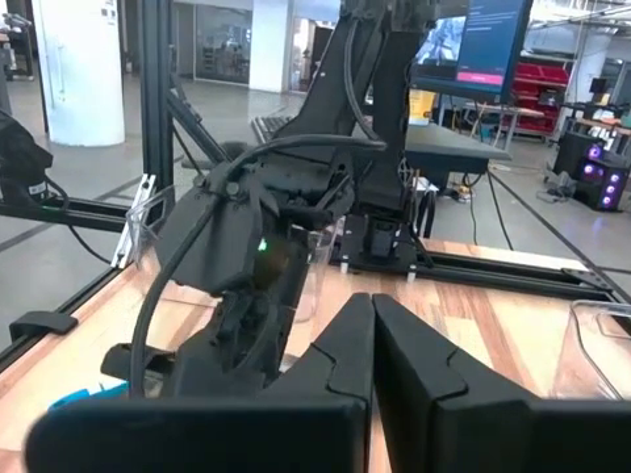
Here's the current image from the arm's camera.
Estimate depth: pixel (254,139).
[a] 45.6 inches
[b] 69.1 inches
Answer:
a
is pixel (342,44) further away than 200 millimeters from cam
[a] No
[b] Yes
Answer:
b
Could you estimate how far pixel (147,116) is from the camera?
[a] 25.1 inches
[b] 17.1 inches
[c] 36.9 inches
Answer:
a
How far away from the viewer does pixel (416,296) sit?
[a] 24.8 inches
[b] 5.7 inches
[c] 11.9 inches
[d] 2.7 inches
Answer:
a
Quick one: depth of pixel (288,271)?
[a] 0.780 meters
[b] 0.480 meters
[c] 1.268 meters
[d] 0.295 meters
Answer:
d
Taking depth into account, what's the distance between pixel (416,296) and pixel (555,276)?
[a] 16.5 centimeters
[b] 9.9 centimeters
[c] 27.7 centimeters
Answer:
c
